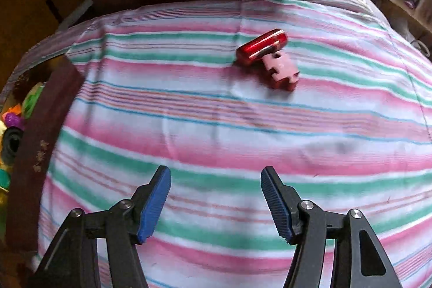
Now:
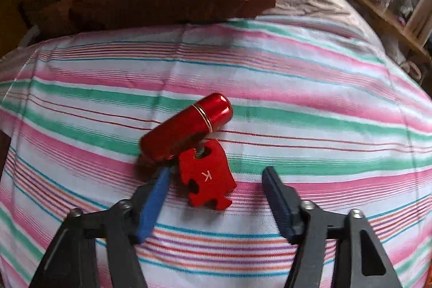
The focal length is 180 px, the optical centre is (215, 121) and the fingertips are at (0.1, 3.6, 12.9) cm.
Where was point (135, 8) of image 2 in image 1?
out of view
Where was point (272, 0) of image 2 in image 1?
out of view
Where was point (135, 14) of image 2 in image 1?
out of view
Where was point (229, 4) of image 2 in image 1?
out of view
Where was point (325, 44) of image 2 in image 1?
[339, 15]
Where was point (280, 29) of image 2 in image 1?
[306, 4]
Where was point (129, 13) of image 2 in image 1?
out of view
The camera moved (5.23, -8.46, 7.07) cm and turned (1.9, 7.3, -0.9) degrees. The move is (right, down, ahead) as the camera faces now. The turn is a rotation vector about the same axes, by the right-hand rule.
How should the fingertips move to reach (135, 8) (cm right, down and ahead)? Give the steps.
Match in image 1: out of view, so can't triangulate
Depth by eye ≈ 18.6 cm
Right of the camera ≈ -10.6 cm
Down from the camera ≈ -14.9 cm
Offset = (right, down, depth) - fingertips = (-10.6, -14.9, 18.6) - (0.1, 3.6, 12.9) = (-10.7, -18.5, 5.7) cm
Between the fingers? no
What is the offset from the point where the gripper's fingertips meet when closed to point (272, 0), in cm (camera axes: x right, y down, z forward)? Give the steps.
Match in image 1: out of view, so can't triangulate
Depth by eye ≈ 15.7 cm
Right of the camera ≈ 6.3 cm
Down from the camera ≈ -13.3 cm
Offset = (right, down, depth) - fingertips = (6.3, -13.3, 15.7) - (0.1, 3.6, 12.9) = (6.2, -16.9, 2.8) cm
Between the fingers? no
